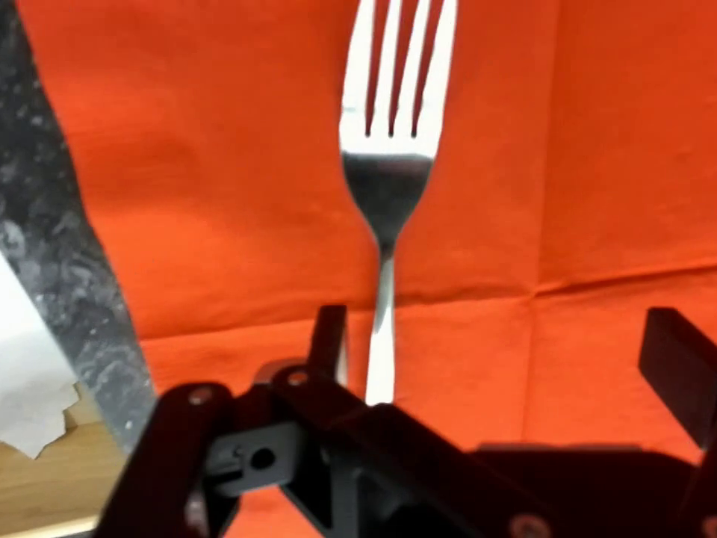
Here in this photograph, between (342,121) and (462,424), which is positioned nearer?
(342,121)

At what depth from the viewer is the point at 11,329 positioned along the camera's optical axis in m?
0.35

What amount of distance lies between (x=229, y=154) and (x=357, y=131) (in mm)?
35

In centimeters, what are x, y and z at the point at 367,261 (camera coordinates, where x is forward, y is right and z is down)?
(16.9, 0.3, -0.2)

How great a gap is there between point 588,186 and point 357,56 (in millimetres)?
79

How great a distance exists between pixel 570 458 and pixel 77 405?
379mm

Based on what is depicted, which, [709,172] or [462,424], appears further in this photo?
[462,424]

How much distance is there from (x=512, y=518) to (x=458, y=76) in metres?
0.11

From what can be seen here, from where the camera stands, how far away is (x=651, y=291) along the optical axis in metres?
0.18

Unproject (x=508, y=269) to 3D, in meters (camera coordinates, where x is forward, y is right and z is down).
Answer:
(0.173, 0.048, 0.000)

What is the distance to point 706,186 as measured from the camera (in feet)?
0.54

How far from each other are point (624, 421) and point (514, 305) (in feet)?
0.27

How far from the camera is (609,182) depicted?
161 millimetres

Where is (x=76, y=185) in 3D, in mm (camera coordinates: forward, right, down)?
(152, -75, -22)

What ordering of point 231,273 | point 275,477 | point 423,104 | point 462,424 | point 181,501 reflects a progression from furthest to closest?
point 462,424 → point 231,273 → point 423,104 → point 275,477 → point 181,501

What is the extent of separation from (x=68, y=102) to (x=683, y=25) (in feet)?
0.52

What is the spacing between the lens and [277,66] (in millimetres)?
139

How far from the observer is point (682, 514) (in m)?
0.07

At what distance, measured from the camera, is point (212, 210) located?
156 millimetres

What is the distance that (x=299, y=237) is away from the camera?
16.3 centimetres

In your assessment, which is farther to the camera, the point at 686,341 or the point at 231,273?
the point at 231,273

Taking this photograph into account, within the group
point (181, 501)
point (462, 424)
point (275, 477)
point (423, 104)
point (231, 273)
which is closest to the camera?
point (181, 501)

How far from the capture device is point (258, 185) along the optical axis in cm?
15.4
